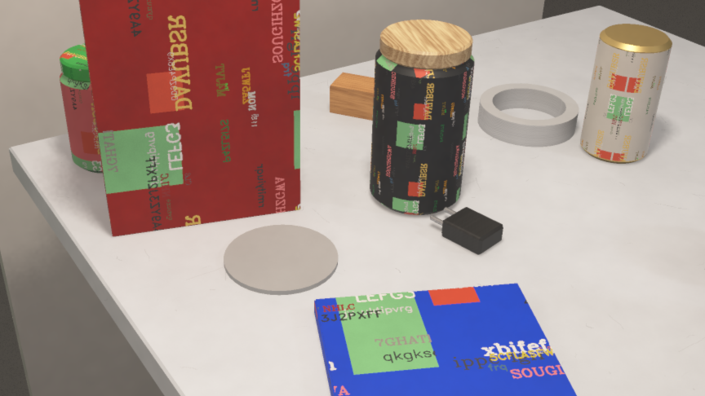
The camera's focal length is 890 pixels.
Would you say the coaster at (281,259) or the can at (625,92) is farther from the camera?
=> the can
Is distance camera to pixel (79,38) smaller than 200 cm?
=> yes
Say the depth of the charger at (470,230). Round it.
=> 73 cm
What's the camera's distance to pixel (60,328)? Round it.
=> 114 cm
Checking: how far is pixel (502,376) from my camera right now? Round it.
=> 59 cm
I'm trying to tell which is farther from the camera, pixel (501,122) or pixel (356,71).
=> pixel (356,71)
